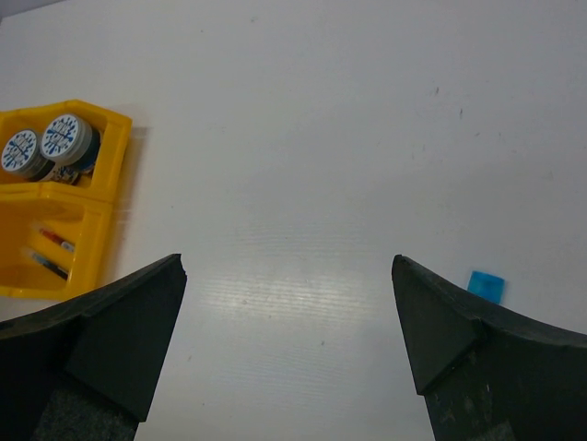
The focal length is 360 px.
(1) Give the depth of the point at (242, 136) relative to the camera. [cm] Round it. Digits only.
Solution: 44
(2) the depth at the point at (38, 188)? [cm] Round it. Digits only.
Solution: 42
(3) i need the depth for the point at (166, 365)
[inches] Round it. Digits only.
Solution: 15
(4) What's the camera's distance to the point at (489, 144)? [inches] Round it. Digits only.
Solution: 13
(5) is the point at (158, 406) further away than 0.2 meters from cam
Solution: Yes
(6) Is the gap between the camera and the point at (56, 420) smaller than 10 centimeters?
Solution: Yes
